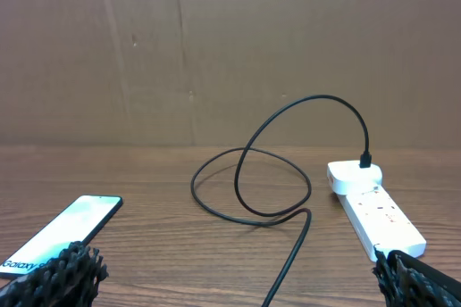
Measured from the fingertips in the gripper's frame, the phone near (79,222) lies 229 millimetres left, 175 millimetres down and 250 millimetres forward.
